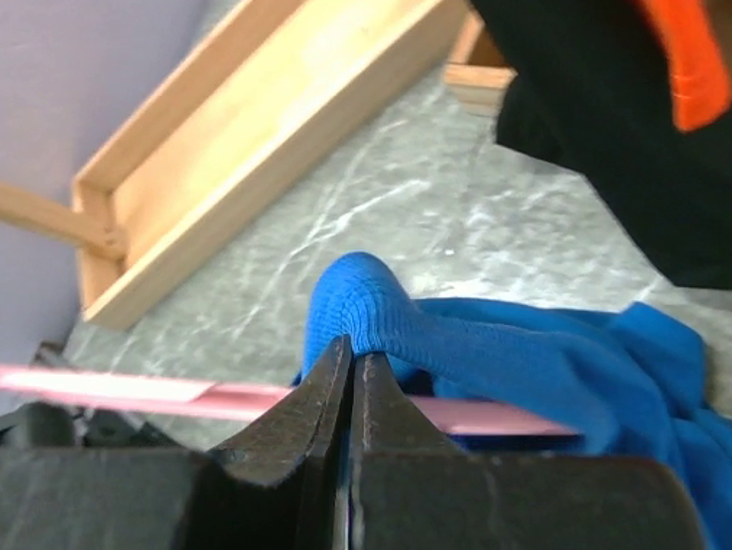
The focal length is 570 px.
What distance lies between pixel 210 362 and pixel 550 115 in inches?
17.54

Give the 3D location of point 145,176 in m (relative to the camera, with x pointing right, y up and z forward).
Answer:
(-0.292, 0.131, 0.759)

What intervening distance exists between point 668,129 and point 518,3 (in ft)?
0.227

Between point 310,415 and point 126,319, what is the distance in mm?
640

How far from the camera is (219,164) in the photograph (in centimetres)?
66.9

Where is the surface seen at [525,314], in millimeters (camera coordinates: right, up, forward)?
(106, -26, 376)

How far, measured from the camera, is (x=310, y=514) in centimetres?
5.8

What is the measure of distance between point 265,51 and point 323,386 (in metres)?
0.658

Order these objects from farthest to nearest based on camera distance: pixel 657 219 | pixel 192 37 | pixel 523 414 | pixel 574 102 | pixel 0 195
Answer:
pixel 192 37, pixel 0 195, pixel 657 219, pixel 574 102, pixel 523 414

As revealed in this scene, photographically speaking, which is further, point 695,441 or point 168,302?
point 168,302

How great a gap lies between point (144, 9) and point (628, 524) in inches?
36.11

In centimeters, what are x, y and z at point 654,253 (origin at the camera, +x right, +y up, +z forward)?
(16.9, 1.3, 33.0)

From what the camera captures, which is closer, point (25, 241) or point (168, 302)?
point (168, 302)

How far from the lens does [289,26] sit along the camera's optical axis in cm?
67.4

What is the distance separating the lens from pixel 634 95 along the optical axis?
0.602 ft

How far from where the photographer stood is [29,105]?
71.5 cm

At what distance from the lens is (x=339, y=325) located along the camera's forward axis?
14.4cm

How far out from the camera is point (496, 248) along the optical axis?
44.1 centimetres

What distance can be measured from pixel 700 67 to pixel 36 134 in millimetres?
781

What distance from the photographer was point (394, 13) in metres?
0.576

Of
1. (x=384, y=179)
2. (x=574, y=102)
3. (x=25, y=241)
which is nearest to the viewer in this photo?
(x=574, y=102)

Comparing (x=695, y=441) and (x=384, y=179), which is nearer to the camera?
(x=695, y=441)

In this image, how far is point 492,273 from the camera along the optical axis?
0.437 meters
